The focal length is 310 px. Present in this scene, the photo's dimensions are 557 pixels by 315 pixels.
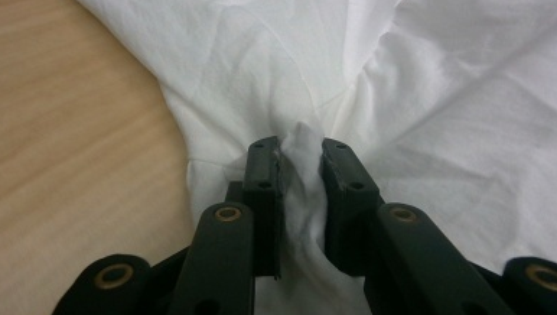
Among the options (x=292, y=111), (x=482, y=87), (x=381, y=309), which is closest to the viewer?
(x=381, y=309)

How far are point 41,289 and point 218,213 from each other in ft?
0.218

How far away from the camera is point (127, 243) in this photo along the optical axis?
3.93 inches

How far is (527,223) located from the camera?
10.0 cm

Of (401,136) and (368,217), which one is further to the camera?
(401,136)

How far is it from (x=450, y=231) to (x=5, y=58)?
0.190 metres

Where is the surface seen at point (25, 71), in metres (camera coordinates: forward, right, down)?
(0.131, -0.110, -0.037)

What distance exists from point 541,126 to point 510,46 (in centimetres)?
5.3

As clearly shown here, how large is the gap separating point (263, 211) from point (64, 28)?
5.64 inches

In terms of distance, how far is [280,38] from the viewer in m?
0.126

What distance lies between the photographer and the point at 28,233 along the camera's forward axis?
9.8cm

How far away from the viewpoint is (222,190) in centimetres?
9.6

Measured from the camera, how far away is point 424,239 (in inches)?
2.45

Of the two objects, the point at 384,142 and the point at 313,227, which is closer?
the point at 313,227

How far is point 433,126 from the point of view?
0.387 feet

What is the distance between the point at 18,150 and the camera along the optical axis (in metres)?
0.112

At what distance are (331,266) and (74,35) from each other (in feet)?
0.504

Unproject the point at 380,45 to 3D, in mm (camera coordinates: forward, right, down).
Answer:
(146, 47, -52)

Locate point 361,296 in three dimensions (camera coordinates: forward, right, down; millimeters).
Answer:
(78, 20, 34)

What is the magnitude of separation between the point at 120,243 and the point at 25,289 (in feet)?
0.093

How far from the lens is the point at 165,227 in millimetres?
104

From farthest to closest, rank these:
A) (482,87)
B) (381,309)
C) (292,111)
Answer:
1. (482,87)
2. (292,111)
3. (381,309)
